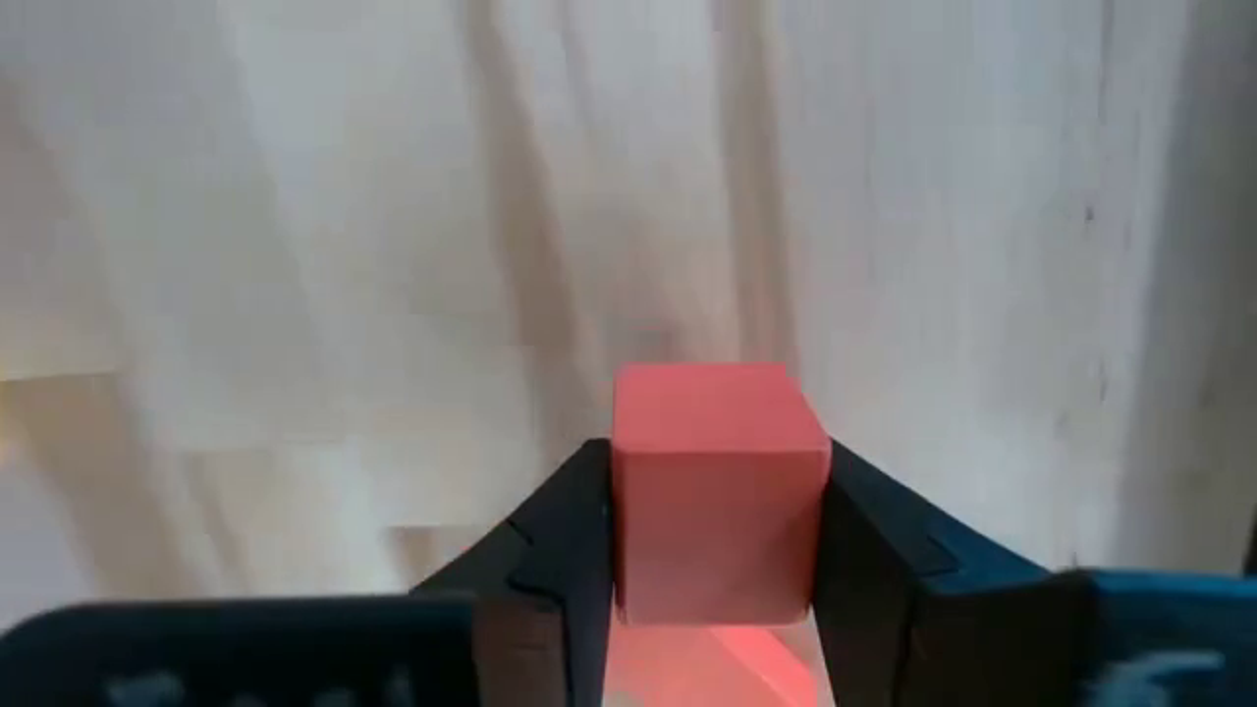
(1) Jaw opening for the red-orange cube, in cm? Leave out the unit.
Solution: 2.7
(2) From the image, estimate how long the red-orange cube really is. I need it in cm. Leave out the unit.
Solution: 3.9
